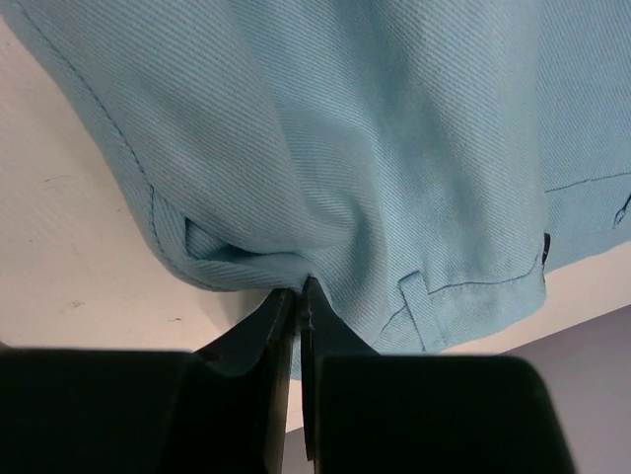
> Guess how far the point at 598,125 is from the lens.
0.187 m
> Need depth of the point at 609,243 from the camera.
0.243 m
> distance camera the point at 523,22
0.129 m
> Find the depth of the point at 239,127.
0.115 m
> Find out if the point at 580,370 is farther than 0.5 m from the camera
no
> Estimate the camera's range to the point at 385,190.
0.174 m
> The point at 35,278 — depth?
0.181 m
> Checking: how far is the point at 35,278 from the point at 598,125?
0.281 m
